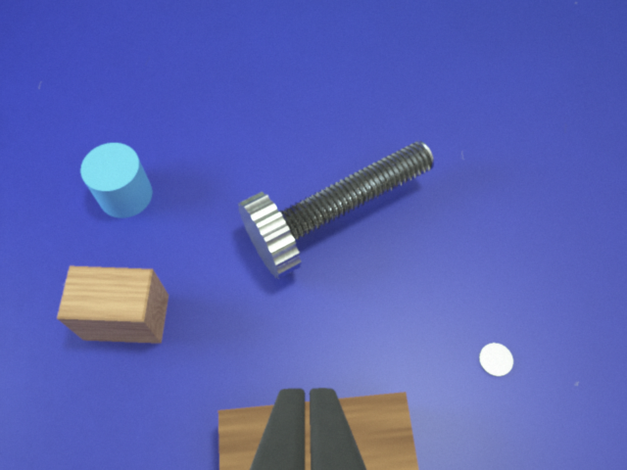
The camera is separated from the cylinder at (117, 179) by 33 centimeters.
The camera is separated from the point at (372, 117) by 39 centimeters.
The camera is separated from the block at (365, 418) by 27 centimeters.
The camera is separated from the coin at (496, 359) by 32 centimeters.
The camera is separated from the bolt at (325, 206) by 33 centimeters.
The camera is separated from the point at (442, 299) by 34 centimeters.
